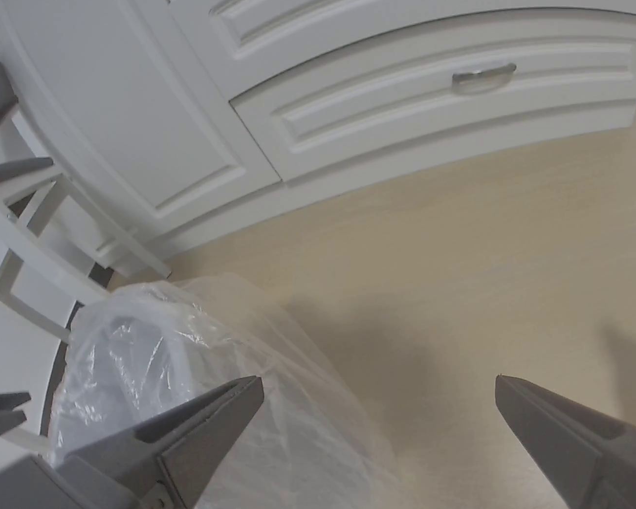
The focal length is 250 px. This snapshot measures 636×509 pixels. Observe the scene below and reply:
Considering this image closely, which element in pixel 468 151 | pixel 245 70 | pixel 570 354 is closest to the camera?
pixel 570 354

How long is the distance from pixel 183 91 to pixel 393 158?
390mm

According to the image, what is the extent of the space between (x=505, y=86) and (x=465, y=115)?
8.6cm

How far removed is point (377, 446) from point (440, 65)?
1.696 ft

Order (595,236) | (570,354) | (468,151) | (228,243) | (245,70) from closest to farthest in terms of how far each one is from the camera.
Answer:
(570,354)
(595,236)
(245,70)
(468,151)
(228,243)

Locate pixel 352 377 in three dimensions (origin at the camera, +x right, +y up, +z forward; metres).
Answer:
(0.039, -0.154, 0.297)

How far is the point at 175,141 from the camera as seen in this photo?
17.34 inches

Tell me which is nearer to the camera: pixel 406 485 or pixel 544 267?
pixel 406 485

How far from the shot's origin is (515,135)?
0.359 metres

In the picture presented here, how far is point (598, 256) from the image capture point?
205 mm

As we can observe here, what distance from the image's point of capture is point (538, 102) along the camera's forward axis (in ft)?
0.957

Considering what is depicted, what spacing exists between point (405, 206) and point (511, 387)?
0.391 metres

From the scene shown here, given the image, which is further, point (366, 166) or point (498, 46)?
point (366, 166)

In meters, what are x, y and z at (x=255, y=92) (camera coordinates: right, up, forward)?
(-0.107, 0.252, 0.364)

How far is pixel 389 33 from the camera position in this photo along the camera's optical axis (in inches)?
10.73

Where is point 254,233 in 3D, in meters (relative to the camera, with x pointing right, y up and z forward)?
(-0.149, 0.049, 0.599)

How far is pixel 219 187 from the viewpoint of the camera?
20.57 inches

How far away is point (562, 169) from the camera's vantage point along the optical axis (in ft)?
0.989

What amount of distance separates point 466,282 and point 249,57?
443mm

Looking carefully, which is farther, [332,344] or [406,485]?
[332,344]

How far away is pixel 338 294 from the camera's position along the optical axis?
0.383 metres

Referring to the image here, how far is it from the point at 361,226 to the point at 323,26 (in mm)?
319

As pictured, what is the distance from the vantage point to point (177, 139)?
43.7 cm
